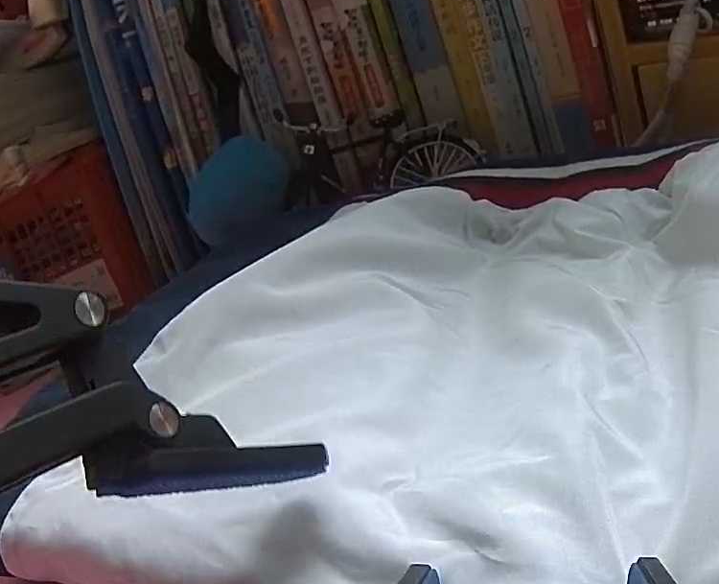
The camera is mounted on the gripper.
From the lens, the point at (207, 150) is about 0.51 m away.
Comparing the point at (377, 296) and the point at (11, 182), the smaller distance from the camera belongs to the point at (377, 296).
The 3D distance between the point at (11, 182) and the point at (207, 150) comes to 0.14 m.
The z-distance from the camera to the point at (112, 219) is 0.53 m.
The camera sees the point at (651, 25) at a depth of 0.40 m.
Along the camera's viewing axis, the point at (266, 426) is 0.24 m out.
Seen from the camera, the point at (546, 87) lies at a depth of 0.45 m.
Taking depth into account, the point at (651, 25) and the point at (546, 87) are 0.08 m apart.
